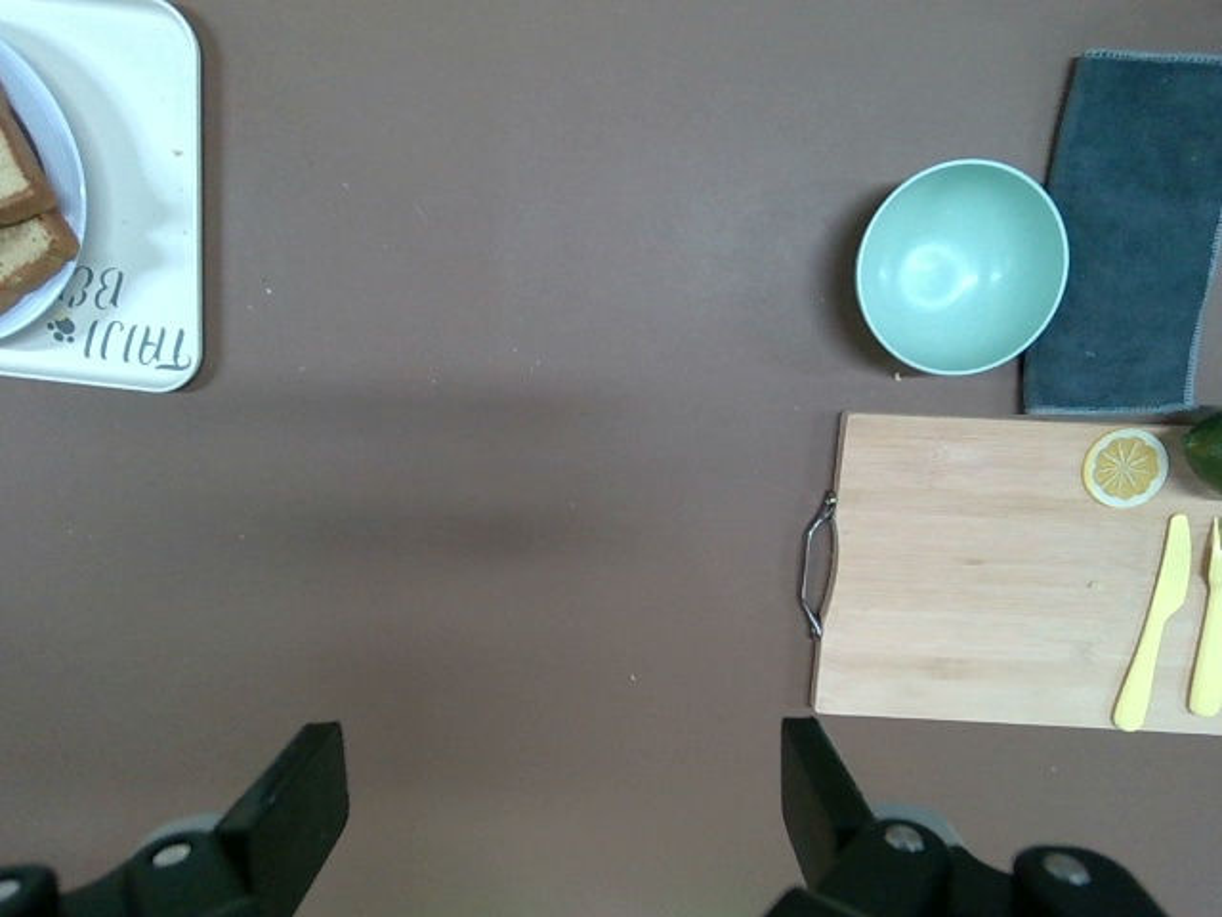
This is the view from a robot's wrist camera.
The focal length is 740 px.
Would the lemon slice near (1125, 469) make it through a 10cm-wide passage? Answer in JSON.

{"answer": true}

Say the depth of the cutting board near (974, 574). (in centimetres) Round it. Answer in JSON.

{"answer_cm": 55}

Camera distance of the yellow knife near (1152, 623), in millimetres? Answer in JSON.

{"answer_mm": 554}

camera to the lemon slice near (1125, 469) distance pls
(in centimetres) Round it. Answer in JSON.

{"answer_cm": 53}

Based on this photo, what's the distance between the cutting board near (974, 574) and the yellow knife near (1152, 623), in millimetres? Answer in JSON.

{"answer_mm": 143}

